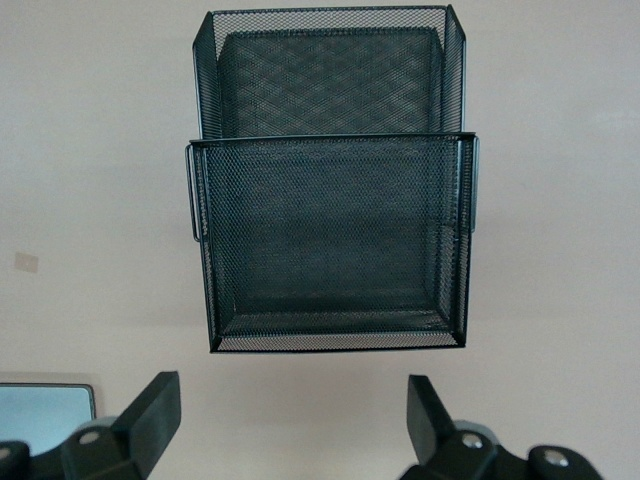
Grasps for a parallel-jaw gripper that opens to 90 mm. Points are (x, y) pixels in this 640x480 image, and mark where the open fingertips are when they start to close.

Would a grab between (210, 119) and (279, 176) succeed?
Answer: Yes

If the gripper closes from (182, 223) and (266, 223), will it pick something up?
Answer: Yes

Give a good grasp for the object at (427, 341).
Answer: [[315, 308], [318, 360]]

